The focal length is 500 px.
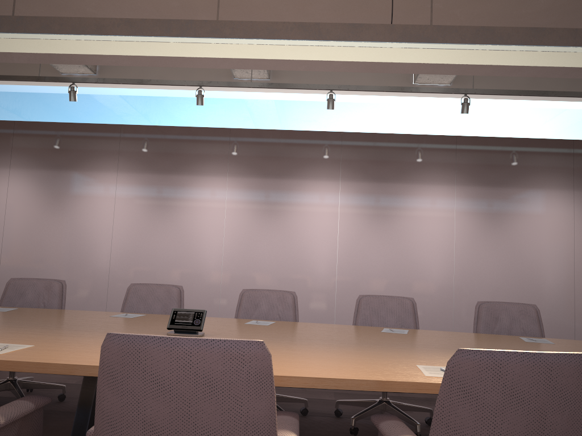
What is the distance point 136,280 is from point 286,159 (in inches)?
104

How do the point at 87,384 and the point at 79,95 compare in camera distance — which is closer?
the point at 87,384

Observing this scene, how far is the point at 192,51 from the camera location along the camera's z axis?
9.83 ft

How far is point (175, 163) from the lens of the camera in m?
7.03

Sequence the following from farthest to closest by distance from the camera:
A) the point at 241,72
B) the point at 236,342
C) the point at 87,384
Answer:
the point at 241,72 > the point at 87,384 > the point at 236,342

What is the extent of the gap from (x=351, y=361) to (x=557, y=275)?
5.47m

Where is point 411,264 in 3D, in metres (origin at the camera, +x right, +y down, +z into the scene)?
(1.61, 0.63, 6.73)

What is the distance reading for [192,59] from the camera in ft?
16.0

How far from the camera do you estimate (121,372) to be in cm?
139

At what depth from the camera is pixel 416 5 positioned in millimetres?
3676

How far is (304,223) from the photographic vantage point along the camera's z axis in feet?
22.5

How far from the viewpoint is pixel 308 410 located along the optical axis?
392 cm

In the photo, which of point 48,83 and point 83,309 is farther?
point 48,83

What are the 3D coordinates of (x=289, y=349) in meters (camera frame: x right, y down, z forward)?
(-0.01, 0.65, 2.47)

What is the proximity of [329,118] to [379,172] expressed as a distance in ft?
3.74

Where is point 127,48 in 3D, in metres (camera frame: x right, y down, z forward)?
(-0.97, -1.01, 2.99)

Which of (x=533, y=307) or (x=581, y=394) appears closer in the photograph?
(x=581, y=394)

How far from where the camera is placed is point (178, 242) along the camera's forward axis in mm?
6921

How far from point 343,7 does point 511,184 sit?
4124 millimetres

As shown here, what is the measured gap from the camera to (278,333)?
3.04m

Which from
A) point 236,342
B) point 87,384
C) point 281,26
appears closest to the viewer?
point 236,342

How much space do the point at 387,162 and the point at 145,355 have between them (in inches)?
232

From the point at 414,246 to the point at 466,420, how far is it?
546 cm
